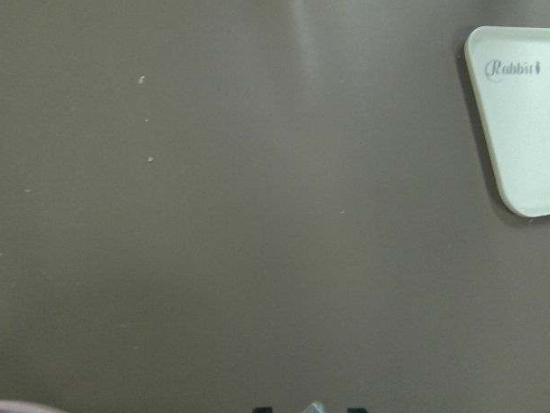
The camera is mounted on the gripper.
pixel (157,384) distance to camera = 31.8 centimeters
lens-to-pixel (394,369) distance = 37.2 centimeters
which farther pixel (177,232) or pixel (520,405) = Pixel (520,405)
